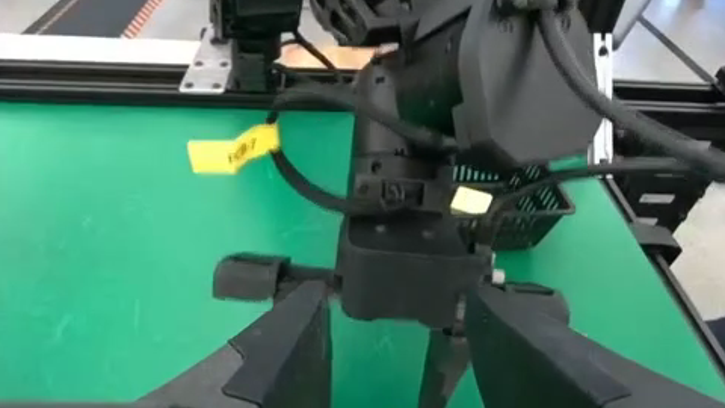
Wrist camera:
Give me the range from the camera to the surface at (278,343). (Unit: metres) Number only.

0.074

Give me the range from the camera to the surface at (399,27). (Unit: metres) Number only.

0.226

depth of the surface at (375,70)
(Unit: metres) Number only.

0.232

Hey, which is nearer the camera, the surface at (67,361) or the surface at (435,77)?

surface at (435,77)

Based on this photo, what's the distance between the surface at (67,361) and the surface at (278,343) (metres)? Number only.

0.313

